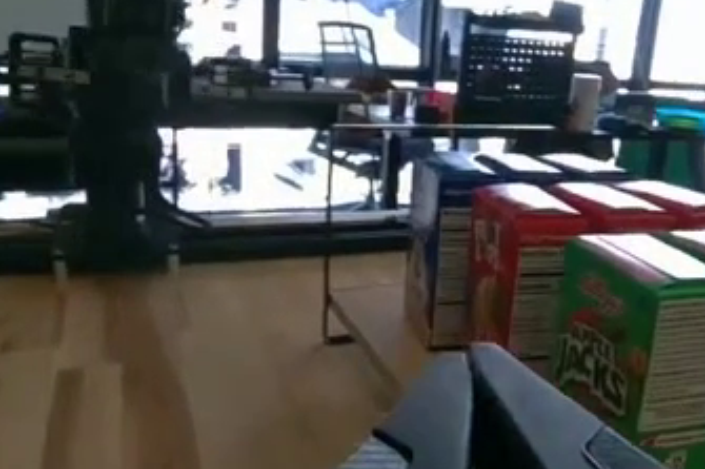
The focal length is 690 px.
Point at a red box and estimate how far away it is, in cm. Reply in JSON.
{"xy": [525, 221], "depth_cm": 34.8}
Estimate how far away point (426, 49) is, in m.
3.999
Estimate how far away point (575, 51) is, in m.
2.576
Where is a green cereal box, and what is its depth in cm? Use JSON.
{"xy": [651, 306], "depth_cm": 26.5}
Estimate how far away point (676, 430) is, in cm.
28.2
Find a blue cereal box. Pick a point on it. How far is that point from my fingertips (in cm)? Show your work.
Where the fingertips would meet: at (474, 370), depth ≈ 10.9 cm
Blue cereal box: at (449, 175), depth ≈ 43.4 cm
Ahead = object depth − fingertip depth = 43.4 − 10.9 = 32.5 cm
Right of the fingertips ≈ 1.6 cm
Down from the fingertips ≈ -6.8 cm
Total distance = √(ahead² + right² + down²) = √(32.5² + 1.6² + (-6.8)²) = 33.2 cm
